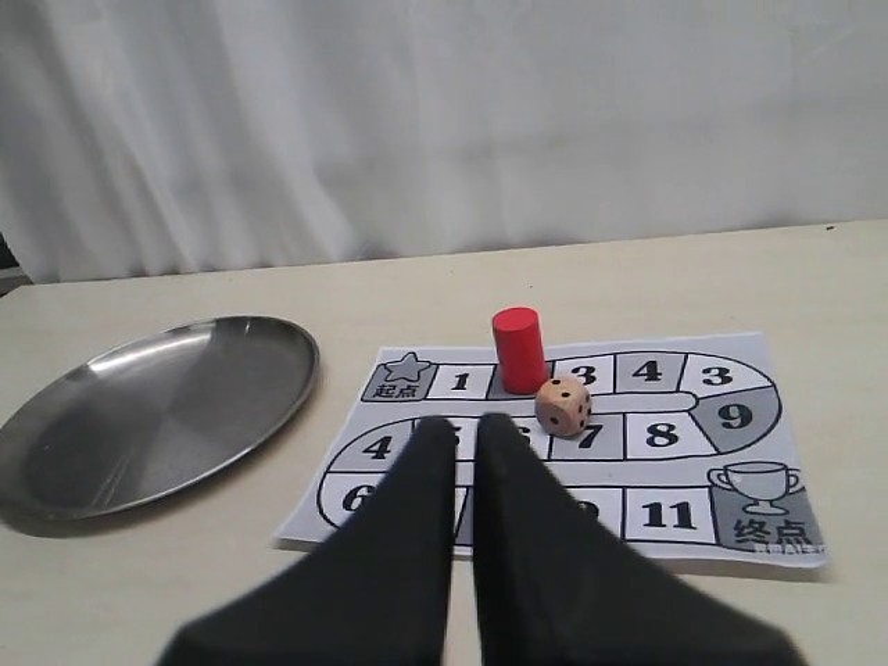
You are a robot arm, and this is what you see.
Ignore everything else; how wide is the die located at x=562, y=405, in cm? Just the number.

3.5

Find the depth of the die located at x=562, y=405. Give it in cm. Just the number.

43.0

At what distance from the camera does the board appear, in cm? Just the number.

40.4

